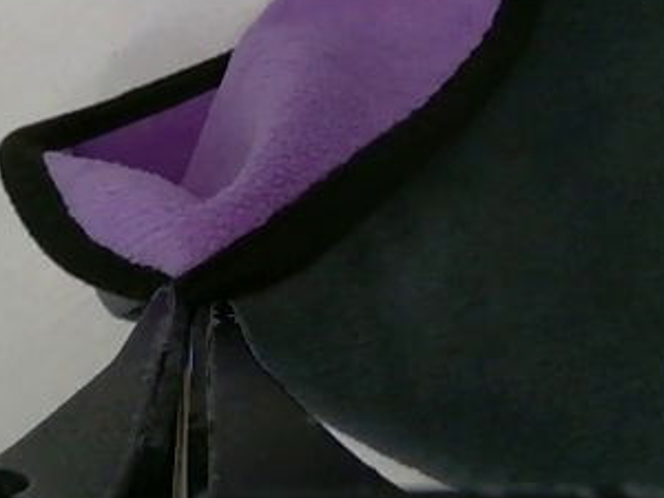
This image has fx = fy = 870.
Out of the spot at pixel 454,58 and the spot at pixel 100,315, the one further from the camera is the spot at pixel 100,315.
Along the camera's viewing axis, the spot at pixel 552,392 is twenty-six centimetres out.
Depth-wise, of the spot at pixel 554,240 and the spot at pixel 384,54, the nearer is the spot at pixel 384,54.
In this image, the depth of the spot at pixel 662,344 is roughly twenty-six centimetres.
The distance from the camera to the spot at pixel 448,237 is twenty-six centimetres.
